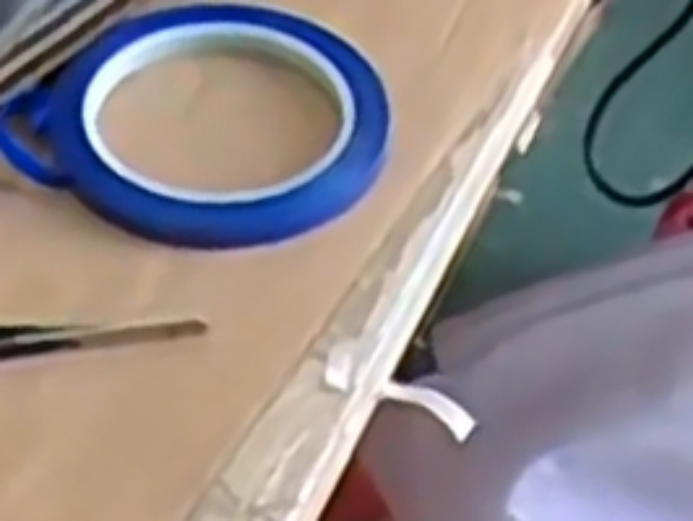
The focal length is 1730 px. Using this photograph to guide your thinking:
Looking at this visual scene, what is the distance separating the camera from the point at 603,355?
1034 millimetres

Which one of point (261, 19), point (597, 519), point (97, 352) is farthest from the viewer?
point (597, 519)

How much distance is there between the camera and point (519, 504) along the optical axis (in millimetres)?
1020

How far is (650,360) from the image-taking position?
1.03 m

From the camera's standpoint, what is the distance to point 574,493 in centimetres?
101.4

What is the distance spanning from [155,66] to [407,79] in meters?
0.08

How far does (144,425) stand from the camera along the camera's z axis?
447mm

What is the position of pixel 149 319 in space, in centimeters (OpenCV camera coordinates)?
(-5.4, 1.6, 47.0)

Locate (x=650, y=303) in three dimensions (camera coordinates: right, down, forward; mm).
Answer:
(177, 25, 1029)

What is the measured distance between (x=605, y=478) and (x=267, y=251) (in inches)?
22.04

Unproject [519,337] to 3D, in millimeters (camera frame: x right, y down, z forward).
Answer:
(104, 47, 1057)

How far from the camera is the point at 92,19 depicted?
539 millimetres

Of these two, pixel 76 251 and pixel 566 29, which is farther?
pixel 566 29

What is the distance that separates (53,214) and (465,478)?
0.57 metres

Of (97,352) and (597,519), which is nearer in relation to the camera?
(97,352)

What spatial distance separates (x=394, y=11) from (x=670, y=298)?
1.641ft

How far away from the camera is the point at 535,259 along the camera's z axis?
1.53m

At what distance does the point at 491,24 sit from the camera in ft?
1.87

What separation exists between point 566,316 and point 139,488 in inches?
25.26

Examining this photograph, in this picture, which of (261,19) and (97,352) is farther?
(261,19)

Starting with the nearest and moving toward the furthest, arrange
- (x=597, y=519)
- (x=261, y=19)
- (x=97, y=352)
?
1. (x=97, y=352)
2. (x=261, y=19)
3. (x=597, y=519)

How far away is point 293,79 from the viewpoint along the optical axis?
545 millimetres

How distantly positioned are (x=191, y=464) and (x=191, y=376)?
0.03 meters
